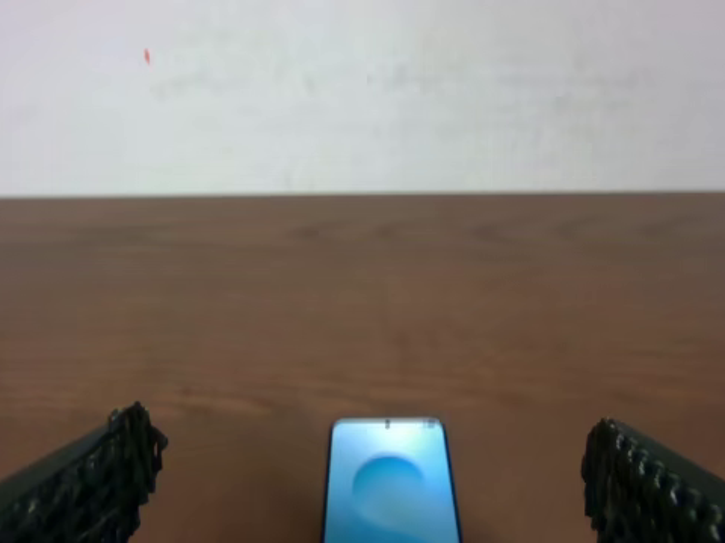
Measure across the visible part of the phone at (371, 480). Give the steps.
Actual size ≈ 7.3 cm
Edges: (327, 480), (450, 480)
Size in pixels = 450 − 327 = 123 px
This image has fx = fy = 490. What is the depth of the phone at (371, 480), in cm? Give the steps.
Depth = focal length × actual size / size in pixels = 490 × 7.3 / 123 = 29.1 cm
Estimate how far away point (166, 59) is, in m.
0.540
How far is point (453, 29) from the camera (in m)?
0.534
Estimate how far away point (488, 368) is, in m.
0.375
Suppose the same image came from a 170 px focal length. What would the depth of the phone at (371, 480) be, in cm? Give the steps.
Depth = focal length × actual size / size in pixels = 170 × 7.3 / 123 = 10.1 cm
